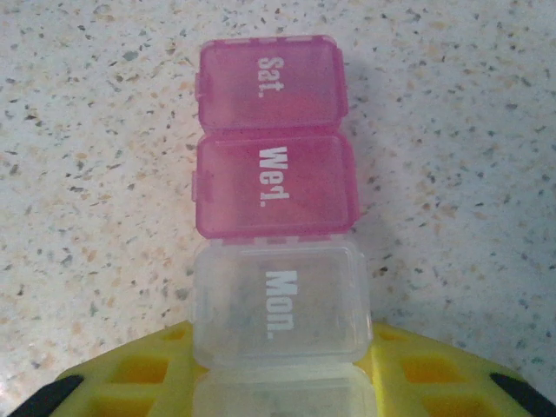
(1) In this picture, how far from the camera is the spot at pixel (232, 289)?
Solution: 0.076 m
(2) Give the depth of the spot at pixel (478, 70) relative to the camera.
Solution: 0.119 m
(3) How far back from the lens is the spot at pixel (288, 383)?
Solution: 0.073 m
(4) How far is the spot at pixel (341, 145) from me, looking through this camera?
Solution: 0.085 m
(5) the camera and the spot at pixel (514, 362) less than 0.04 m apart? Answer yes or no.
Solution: No
